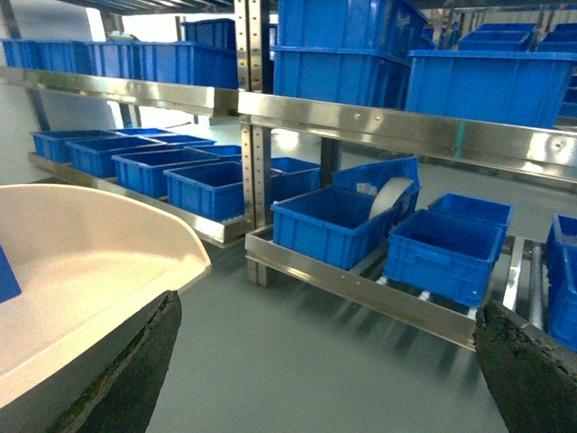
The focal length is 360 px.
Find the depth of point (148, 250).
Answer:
274 mm
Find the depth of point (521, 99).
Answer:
805 mm
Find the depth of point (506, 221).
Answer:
1597 mm
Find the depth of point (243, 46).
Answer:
1276 mm
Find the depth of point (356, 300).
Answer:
1219 mm
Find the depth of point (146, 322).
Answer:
82 mm
